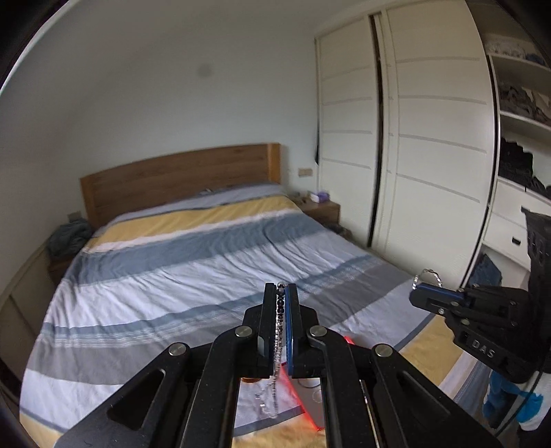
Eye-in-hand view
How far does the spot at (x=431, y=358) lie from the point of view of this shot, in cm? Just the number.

42.9

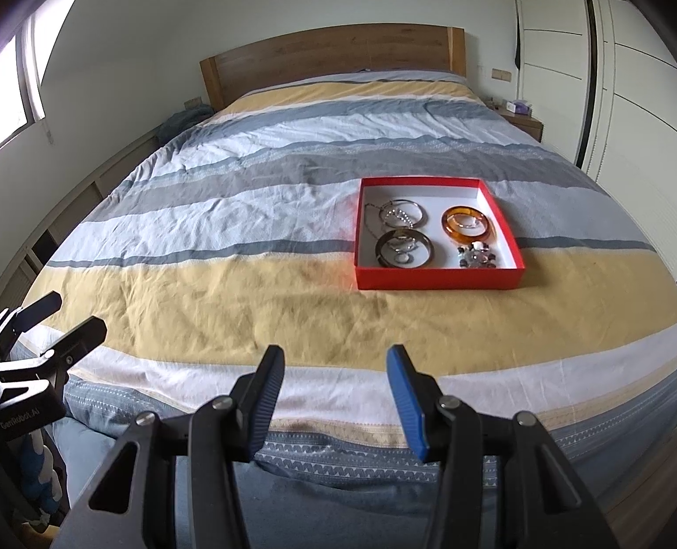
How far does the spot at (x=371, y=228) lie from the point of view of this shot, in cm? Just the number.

38.7

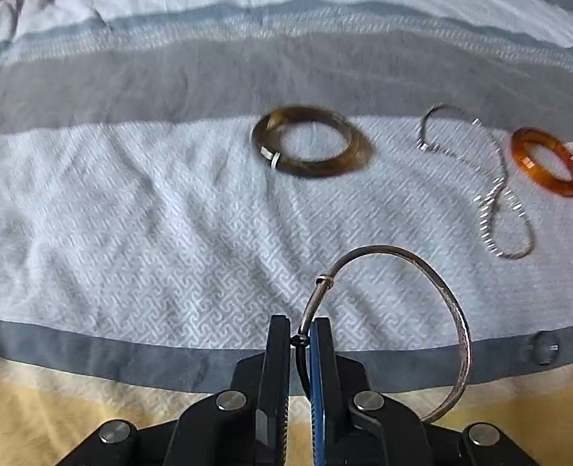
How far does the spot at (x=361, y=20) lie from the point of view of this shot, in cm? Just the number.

39.1

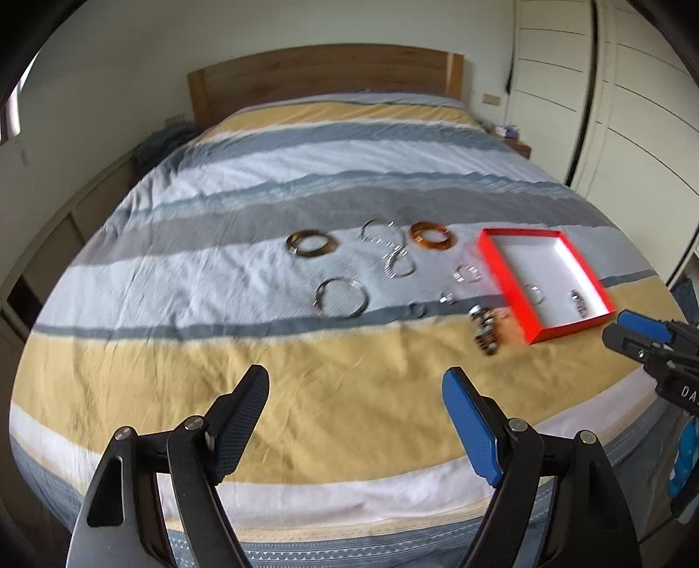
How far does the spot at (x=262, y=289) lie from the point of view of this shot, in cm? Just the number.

36.6

